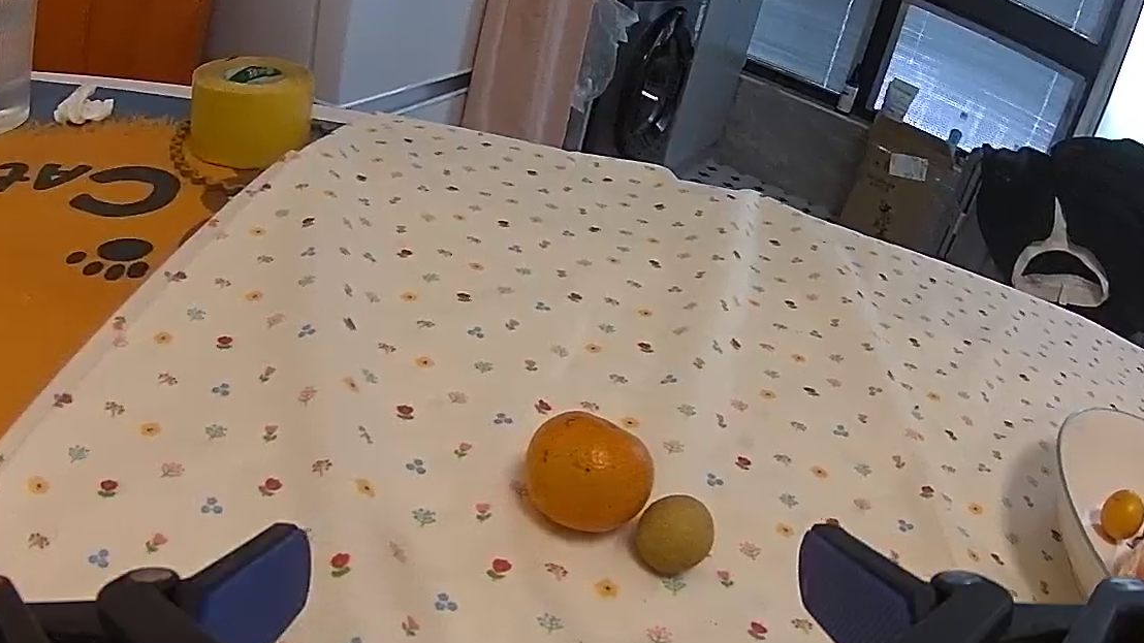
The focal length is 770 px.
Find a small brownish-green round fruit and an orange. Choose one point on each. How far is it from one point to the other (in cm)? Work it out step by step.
Small brownish-green round fruit: at (677, 527), depth ≈ 24.9 cm
Orange: at (585, 468), depth ≈ 24.4 cm
Gap in the image plane ≈ 3.7 cm
Depth gap = 24.9 - 24.4 = 0.5 cm
Distance = sqrt(gap in the image plane^2 + depth gap^2) = sqrt(3.7^2 + 0.5^2) = 3.7 cm
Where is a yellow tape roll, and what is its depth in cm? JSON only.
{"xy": [253, 104], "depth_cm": 41.7}
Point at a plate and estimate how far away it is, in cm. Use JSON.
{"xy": [1108, 449], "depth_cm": 33.8}
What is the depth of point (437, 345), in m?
0.329
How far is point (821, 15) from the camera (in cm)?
258.1
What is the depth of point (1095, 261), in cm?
105.5
